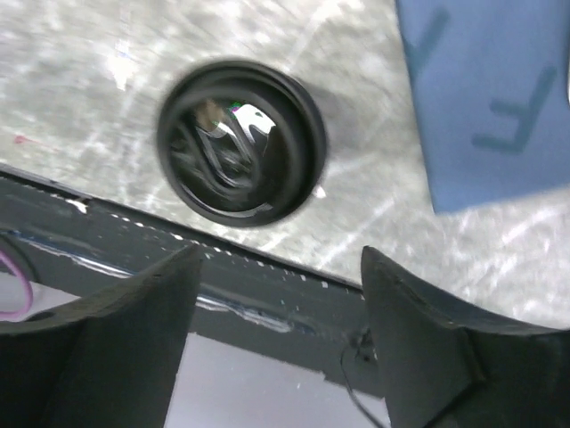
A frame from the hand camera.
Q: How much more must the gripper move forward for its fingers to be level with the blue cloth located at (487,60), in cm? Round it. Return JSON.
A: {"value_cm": 13}
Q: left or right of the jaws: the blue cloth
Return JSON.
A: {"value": "right"}
